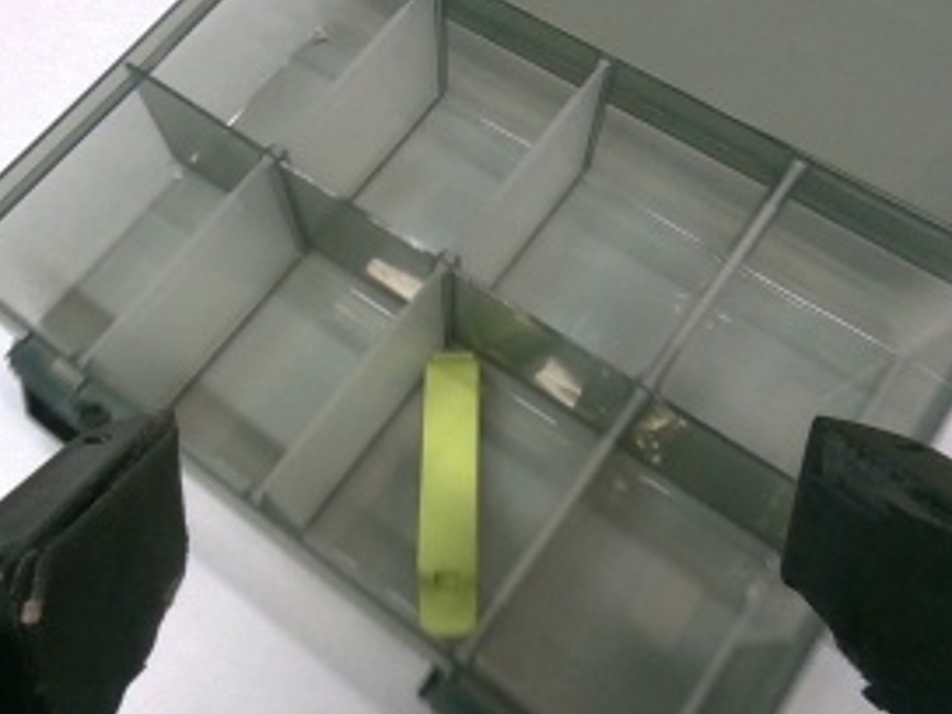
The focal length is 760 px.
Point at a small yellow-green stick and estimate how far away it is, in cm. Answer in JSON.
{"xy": [453, 372], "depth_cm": 18.1}
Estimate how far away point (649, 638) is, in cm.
17.1
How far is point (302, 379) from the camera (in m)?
0.195
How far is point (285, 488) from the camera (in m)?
0.152
